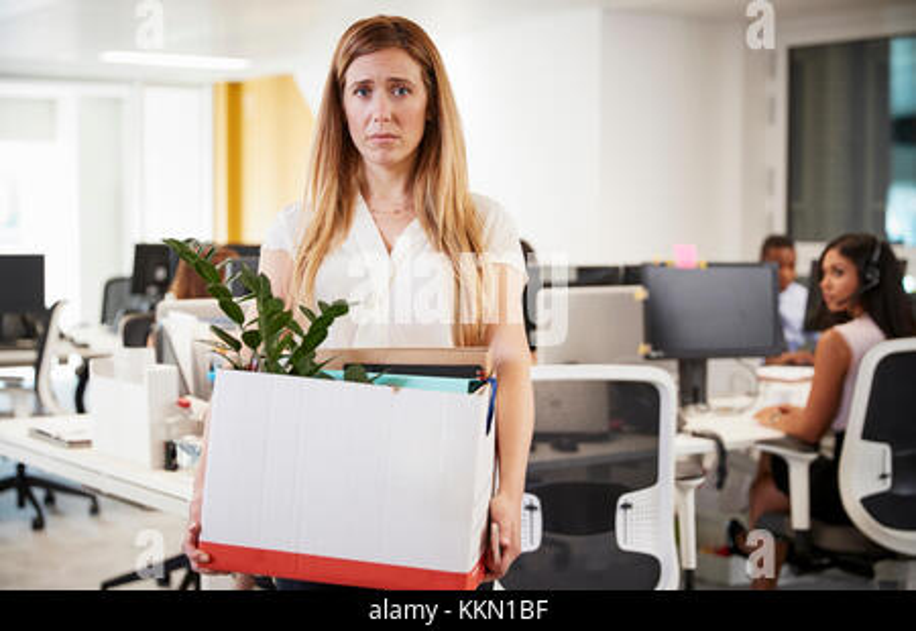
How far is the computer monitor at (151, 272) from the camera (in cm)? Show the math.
Opposite edges: (154, 243), (154, 294)
Actual span: about 27.3 cm
Span in the image = 294 - 243 = 51 px
Focal length: about 1160 px
Depth = focal length * actual span / span in the image = 1160 * 27.3 / 51 = 620.9 cm
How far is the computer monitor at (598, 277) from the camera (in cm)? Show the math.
Opposite edges: (571, 276), (621, 274)
Actual span: about 18.1 cm
Span in the image = sqrt((621 - 571)^2 + (276 - 274)^2) = 50 px
Depth = focal length * actual span / span in the image = 1160 * 18.1 / 50 = 419.9 cm
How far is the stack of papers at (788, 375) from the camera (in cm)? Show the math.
Opposite edges: (756, 373), (812, 375)
Actual span: about 20.7 cm
Span in the image = sqrt((812 - 756)^2 + (375 - 373)^2) = 56 px
Depth = focal length * actual span / span in the image = 1160 * 20.7 / 56 = 428.8 cm
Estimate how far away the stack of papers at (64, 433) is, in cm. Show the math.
Opposite edges: (28, 432), (91, 432)
Actual span: about 16.6 cm
Span in the image = 91 - 28 = 63 px
Depth = focal length * actual span / span in the image = 1160 * 16.6 / 63 = 305.7 cm
